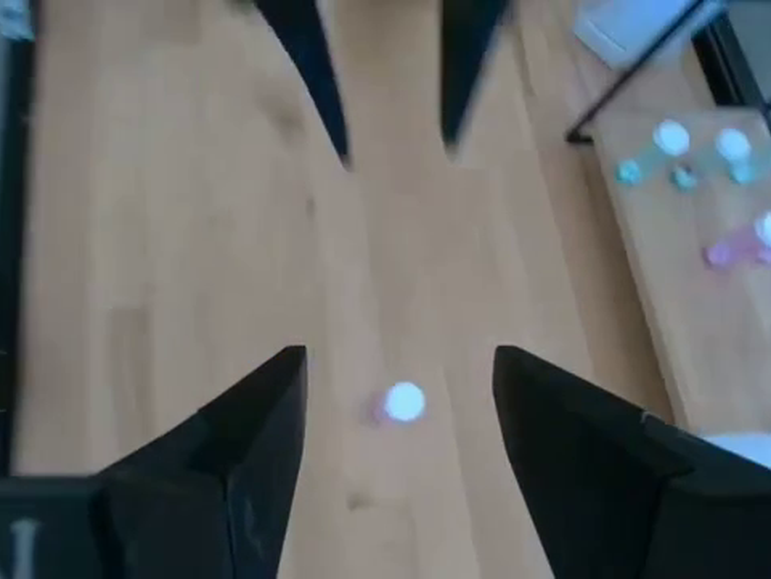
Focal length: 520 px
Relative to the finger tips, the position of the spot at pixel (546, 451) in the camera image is lower.
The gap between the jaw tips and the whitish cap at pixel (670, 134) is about 0.44 m.
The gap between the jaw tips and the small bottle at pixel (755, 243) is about 0.45 m.
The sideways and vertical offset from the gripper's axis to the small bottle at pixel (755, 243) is 0.32 m to the right and 0.06 m down.
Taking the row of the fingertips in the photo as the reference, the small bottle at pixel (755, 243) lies above it.
